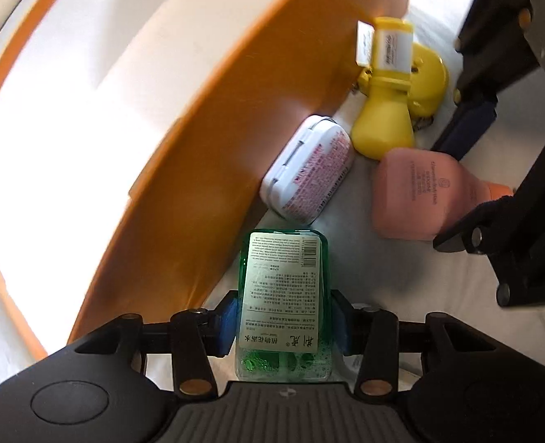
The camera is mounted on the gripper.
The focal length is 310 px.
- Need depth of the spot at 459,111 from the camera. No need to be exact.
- 4 inches
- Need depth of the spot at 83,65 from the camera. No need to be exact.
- 8 inches
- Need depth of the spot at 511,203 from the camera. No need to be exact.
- 2 inches
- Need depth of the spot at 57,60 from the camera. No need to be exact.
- 7 inches
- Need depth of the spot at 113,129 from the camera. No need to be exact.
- 8 inches
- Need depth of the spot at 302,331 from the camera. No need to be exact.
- 4 inches
